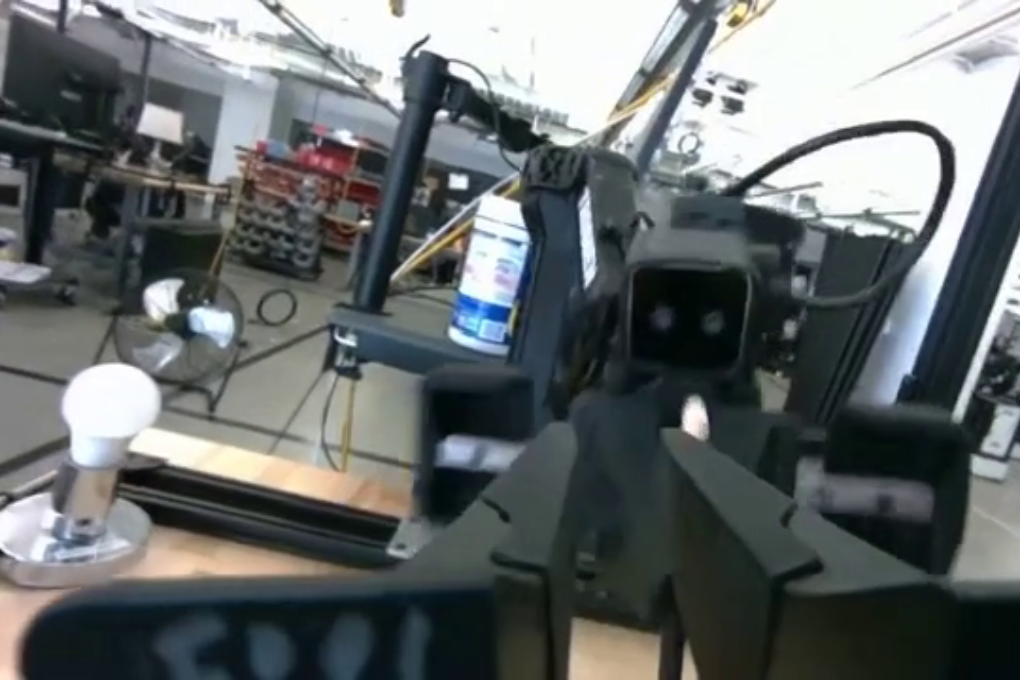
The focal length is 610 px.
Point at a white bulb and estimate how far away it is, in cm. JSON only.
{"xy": [114, 395], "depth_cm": 43.7}
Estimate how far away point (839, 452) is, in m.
0.205
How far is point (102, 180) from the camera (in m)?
3.535
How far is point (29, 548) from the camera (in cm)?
43.0
